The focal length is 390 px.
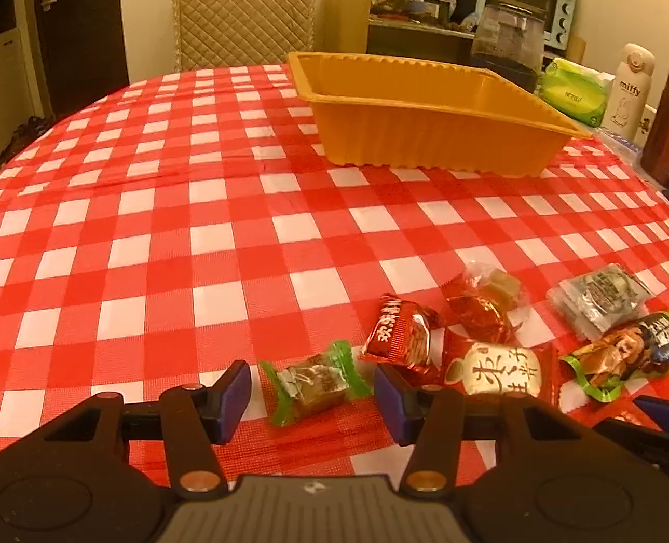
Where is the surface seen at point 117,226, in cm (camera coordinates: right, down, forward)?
(-15.0, -3.2, 23.8)

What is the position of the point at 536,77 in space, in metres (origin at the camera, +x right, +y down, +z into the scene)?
(0.347, -0.328, 0.533)

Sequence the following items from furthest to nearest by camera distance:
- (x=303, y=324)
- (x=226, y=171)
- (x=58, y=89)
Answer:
(x=58, y=89), (x=226, y=171), (x=303, y=324)

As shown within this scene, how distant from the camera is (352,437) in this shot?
0.149 meters

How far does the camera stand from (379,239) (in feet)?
0.817

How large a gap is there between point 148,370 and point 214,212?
0.416 feet

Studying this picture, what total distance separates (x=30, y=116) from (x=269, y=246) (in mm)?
3127

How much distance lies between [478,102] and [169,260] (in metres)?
0.422

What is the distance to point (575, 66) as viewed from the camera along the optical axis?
1.829 feet

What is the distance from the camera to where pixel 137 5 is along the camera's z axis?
972 mm

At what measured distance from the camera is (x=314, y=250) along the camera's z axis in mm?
236

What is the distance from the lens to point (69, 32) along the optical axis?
6.427ft

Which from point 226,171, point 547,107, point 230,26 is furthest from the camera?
point 230,26

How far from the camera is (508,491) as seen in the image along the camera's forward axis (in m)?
0.053

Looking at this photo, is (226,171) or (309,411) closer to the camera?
(309,411)

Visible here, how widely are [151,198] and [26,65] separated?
304.9cm

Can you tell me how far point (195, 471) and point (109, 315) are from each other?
0.157 metres

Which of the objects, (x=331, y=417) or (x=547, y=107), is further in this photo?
(x=547, y=107)

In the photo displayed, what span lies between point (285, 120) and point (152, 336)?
0.288 meters

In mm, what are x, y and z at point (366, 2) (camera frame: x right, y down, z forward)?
(97, -728, 863)

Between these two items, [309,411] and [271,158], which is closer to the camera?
[309,411]

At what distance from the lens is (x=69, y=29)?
1947mm

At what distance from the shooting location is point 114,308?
18.7 centimetres
